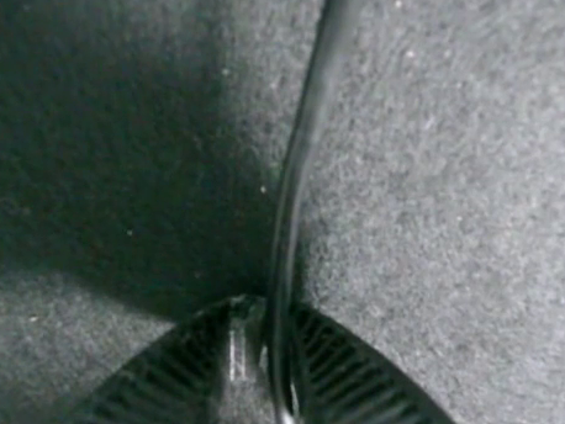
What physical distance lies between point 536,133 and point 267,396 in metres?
0.084

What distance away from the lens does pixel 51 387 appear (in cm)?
13.9

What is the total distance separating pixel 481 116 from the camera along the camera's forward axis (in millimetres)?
103

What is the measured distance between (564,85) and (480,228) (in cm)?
3.2

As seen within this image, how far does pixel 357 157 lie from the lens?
108 mm

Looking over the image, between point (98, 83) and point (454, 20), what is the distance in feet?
0.209

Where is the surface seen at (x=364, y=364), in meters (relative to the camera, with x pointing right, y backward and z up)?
(0.015, -0.100, -0.028)

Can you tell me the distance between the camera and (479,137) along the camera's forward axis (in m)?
0.105

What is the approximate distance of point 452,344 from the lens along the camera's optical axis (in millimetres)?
130

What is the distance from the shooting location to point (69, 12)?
0.096m

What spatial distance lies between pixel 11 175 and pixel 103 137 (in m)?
0.021

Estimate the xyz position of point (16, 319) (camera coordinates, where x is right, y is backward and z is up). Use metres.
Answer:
(-0.060, -0.129, -0.024)

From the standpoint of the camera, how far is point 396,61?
9.9 cm

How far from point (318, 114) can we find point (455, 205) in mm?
34

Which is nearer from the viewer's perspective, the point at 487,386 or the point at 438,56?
the point at 438,56

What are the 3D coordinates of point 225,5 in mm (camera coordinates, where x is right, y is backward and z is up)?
(-10, -95, 35)

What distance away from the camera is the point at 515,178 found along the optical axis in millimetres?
109

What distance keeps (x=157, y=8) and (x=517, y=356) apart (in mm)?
109

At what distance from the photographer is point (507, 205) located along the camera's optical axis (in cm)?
11.2

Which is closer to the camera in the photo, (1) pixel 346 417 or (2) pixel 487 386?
(1) pixel 346 417
